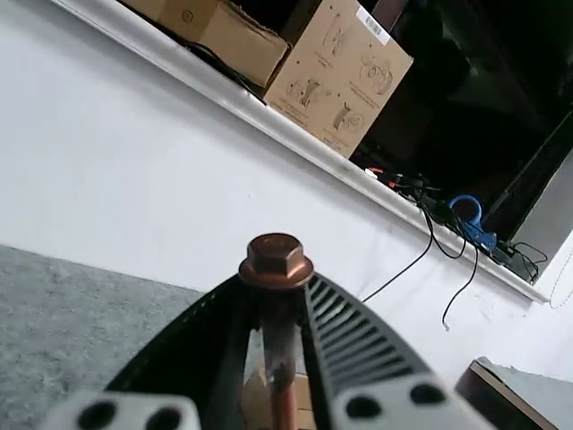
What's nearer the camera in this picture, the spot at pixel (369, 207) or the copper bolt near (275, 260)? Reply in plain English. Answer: Comparing how far the spot at pixel (369, 207) and the copper bolt near (275, 260) are from the camera, the nearer is the copper bolt near (275, 260).
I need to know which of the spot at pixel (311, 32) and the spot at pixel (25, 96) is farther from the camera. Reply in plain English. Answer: Of the spot at pixel (311, 32) and the spot at pixel (25, 96), the more distant from the viewpoint is the spot at pixel (311, 32).
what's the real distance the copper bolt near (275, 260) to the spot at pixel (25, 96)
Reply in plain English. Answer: In the real scene, the copper bolt near (275, 260) and the spot at pixel (25, 96) are separated by 36.8 centimeters, point to point.
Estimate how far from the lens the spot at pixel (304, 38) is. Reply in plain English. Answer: The spot at pixel (304, 38) has a depth from the camera of 51.5 centimeters.
